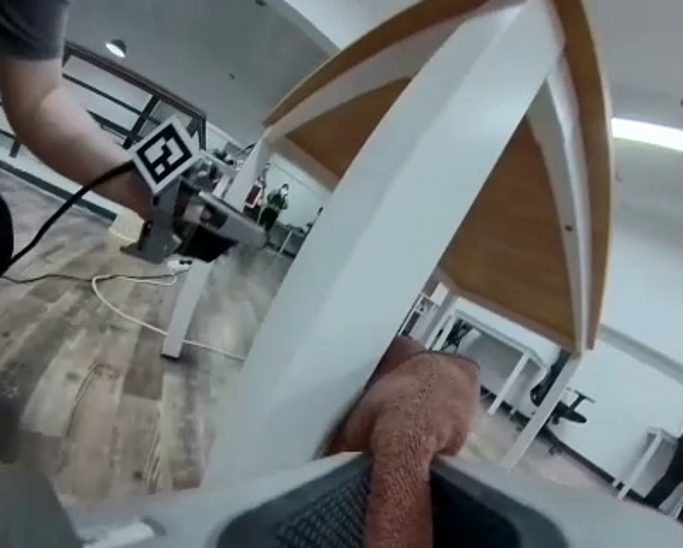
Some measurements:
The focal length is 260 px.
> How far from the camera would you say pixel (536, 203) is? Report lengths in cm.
Roughly 32.9 cm.
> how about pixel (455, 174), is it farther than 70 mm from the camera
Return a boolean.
True
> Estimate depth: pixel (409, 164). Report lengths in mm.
Roughly 110 mm.
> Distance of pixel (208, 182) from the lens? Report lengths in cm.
Roughly 34.6 cm.
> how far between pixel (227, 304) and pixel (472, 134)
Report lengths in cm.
Roughly 149.8 cm.
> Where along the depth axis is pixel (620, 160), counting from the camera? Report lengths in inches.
Roughly 71.6 in.
